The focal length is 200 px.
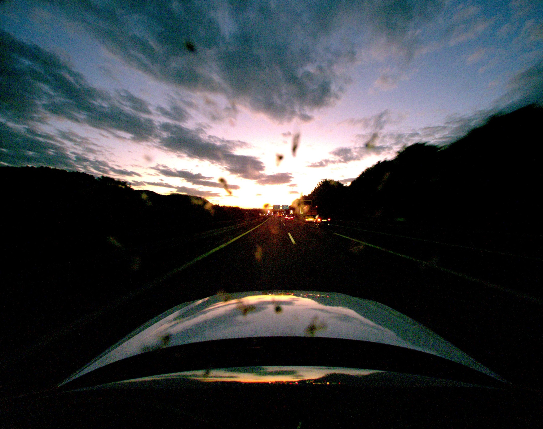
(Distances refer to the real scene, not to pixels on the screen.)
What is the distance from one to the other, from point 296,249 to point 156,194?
277 inches

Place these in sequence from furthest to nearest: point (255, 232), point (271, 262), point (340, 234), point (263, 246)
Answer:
point (255, 232) → point (340, 234) → point (263, 246) → point (271, 262)

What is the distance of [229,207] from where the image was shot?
2064cm

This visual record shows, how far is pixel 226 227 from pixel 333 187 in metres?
60.4

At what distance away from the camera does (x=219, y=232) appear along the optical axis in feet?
40.9

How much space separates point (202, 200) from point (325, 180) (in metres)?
70.2

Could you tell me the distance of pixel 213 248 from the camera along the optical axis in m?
9.93

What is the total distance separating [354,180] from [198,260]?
5516cm

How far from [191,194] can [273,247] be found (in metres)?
5.79

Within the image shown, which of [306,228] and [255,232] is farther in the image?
[306,228]

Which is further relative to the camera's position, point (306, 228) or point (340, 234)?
point (306, 228)

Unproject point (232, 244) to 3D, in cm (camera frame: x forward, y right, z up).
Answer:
(1098, -229, -164)

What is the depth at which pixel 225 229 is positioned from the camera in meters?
14.3

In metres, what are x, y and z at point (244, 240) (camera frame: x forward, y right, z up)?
(12.39, -1.87, -1.65)

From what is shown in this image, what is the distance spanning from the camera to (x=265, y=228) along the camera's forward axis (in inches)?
931

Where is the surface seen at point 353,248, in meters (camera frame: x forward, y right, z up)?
(8.86, 3.40, -1.53)

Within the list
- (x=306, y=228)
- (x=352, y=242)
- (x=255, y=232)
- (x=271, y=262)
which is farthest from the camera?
(x=306, y=228)

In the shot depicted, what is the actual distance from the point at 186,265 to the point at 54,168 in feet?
368

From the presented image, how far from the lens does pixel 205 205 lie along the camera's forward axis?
11919 millimetres

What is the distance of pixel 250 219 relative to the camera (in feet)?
91.2

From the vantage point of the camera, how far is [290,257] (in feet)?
23.7

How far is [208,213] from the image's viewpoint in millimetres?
14176

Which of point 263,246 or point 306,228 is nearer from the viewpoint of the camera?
point 263,246
